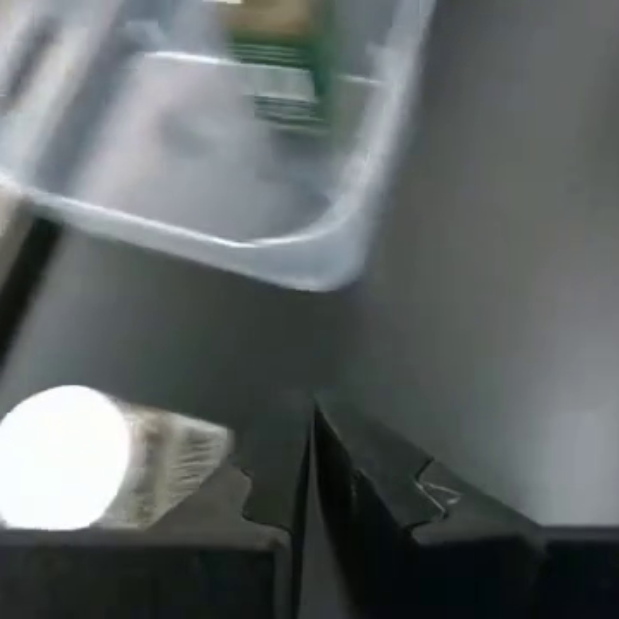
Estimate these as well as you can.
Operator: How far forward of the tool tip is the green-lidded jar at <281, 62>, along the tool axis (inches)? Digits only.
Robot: 6.6
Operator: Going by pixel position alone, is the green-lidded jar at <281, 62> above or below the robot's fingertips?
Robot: above
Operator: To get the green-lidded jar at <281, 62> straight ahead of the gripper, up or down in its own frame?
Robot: up
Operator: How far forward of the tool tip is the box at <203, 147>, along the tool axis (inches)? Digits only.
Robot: 9.1
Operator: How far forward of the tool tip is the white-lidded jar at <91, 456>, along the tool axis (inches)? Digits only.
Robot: 1.7
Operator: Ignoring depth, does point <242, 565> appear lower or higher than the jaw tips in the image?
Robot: lower
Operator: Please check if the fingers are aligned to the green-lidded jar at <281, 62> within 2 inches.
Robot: no
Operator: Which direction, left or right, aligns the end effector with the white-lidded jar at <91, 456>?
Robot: left
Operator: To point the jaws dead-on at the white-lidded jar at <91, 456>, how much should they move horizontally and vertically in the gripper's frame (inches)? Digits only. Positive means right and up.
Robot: (-2.4, -1.6)
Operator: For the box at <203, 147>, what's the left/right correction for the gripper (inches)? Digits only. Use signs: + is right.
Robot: -1.7
